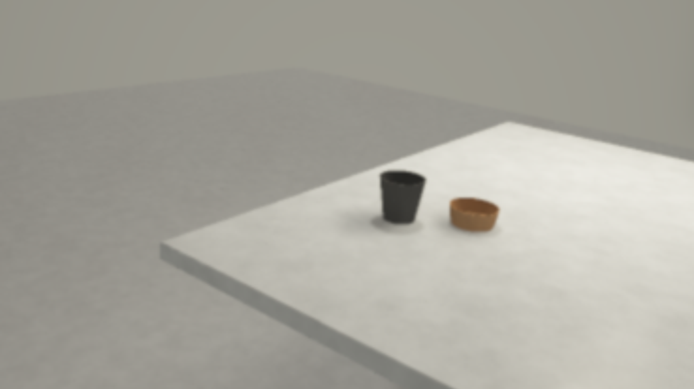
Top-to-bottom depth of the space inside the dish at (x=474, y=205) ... 1.0 inches
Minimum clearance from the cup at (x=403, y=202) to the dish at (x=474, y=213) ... 2.0 inches
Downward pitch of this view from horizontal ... 20°
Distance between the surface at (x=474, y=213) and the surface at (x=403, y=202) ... 6.2 inches
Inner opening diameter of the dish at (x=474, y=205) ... 3.3 inches
